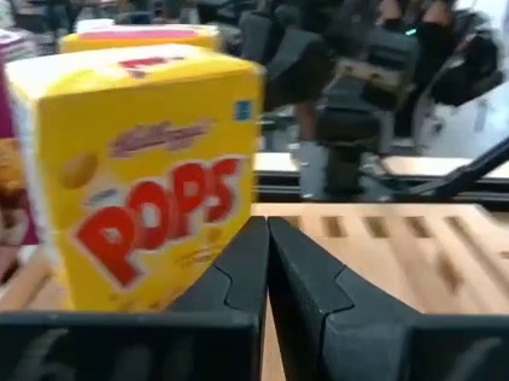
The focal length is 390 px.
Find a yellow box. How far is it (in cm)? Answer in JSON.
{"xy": [112, 36], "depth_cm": 17.5}
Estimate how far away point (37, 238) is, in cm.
23.5
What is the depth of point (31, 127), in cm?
10.6
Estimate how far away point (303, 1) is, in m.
0.286
